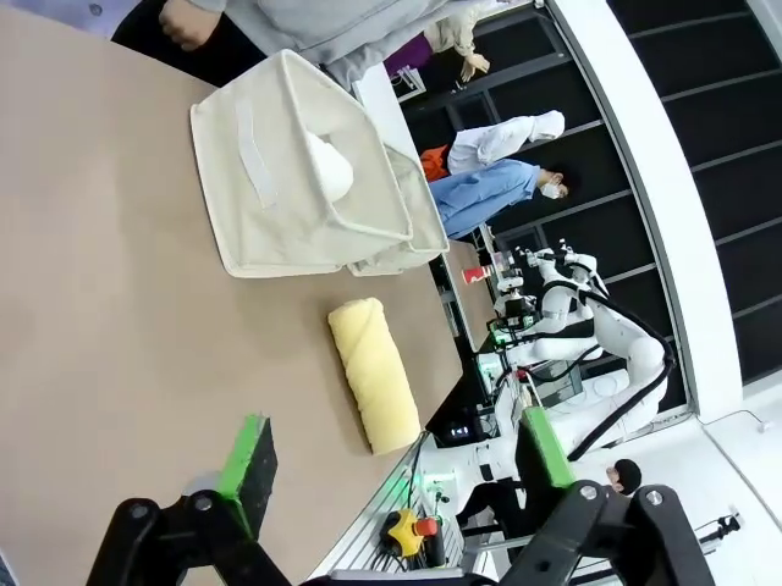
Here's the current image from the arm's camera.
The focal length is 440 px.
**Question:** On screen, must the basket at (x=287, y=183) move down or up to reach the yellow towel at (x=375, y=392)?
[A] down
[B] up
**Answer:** A

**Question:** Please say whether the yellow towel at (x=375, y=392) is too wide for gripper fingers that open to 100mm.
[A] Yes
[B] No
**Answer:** B

